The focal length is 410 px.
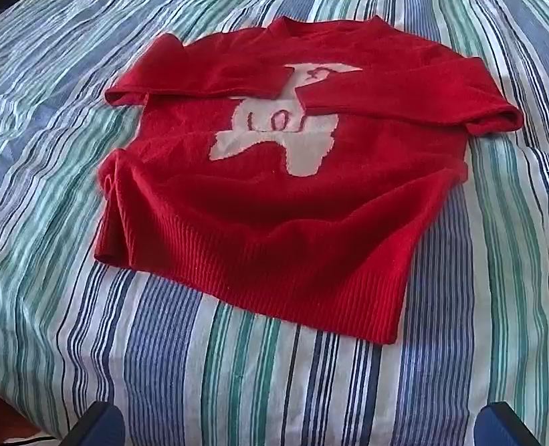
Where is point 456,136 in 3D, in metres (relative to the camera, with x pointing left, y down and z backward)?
(-0.184, -0.093, -0.387)

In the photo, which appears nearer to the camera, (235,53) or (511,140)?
(511,140)

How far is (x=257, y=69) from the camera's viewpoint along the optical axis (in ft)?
1.602

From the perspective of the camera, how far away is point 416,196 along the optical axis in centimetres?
30.9

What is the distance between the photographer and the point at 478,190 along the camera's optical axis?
0.346 metres

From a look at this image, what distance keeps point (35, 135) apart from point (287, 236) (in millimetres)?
417

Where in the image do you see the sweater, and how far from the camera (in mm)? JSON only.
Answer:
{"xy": [292, 202], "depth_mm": 328}

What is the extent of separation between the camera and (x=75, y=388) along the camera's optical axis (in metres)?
0.306

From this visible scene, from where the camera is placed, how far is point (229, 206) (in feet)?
1.066

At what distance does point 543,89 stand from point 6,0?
242.2cm

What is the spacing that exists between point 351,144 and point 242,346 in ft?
0.702

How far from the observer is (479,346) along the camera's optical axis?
257mm

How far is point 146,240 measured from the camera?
0.323 m

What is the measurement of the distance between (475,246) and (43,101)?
618 mm

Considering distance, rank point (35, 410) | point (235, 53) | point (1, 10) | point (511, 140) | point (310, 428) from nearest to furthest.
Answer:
point (310, 428), point (35, 410), point (511, 140), point (235, 53), point (1, 10)

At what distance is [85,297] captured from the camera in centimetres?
32.9

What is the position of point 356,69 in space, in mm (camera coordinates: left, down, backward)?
(-95, -188, -467)

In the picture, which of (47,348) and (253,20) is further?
(253,20)
